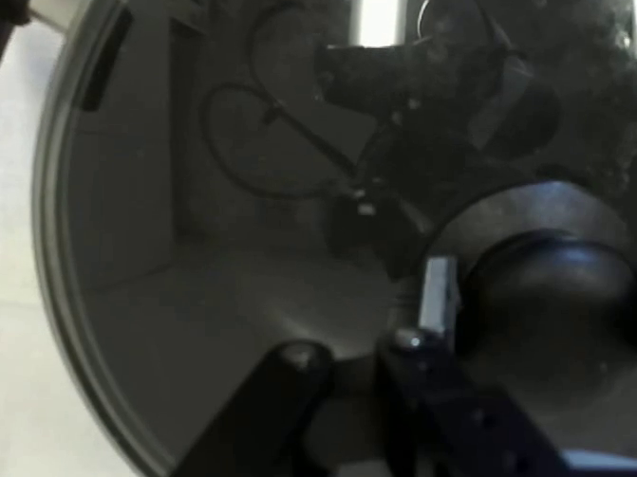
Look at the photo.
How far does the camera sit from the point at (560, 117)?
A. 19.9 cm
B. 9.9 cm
A. 19.9 cm
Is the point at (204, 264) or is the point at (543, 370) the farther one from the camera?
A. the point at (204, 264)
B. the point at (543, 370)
A. the point at (204, 264)
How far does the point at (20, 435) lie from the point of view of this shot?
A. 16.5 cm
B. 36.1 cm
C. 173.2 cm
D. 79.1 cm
B. 36.1 cm
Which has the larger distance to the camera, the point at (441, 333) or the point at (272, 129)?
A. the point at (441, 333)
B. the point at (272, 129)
B. the point at (272, 129)
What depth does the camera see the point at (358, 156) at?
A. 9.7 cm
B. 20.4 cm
B. 20.4 cm
